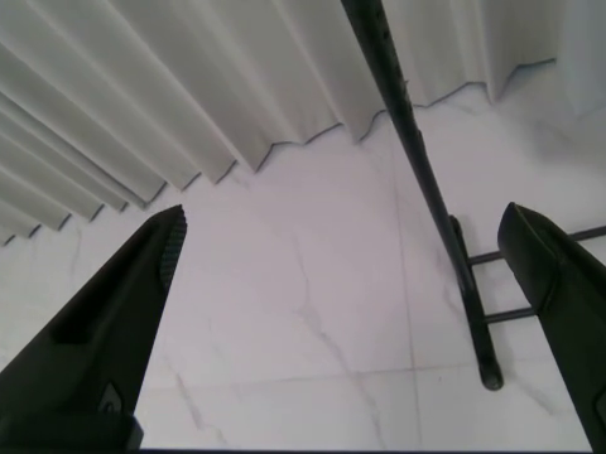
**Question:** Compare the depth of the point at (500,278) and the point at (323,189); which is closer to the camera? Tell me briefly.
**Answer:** The point at (500,278).

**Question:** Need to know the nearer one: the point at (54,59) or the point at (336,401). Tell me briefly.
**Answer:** The point at (336,401) is nearer.

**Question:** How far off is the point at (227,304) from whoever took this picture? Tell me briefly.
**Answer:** Roughly 1.228 m.

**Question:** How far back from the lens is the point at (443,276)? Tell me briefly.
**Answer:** Somewhere near 0.980 m.

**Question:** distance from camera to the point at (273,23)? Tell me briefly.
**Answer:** Somewhere near 1.082 m.

